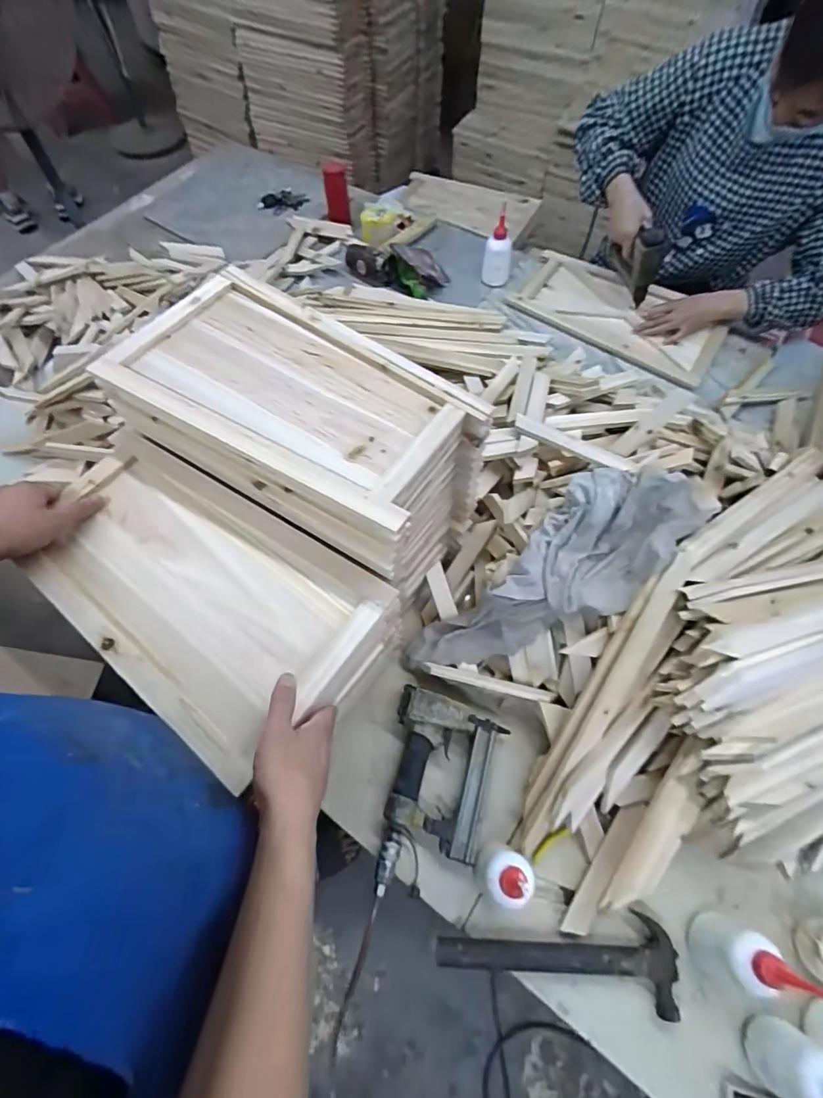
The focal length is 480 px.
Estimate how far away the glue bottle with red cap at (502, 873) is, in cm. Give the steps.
Edge pixels: (506, 845), (506, 909)
Real size ≈ 7.3 cm
Apparent size = 909 − 845 = 64 px
Depth = focal length × real size / apparent size = 480 × 7.3 / 64 = 54.8 cm
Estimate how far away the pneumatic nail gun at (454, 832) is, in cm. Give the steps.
Edge pixels: (411, 685), (380, 900)
Real size ≈ 28.5 cm
Apparent size = √((411 − 380)² + (900 − 685)²) = 217 px
Depth = focal length × real size / apparent size = 480 × 28.5 / 217 = 63.0 cm
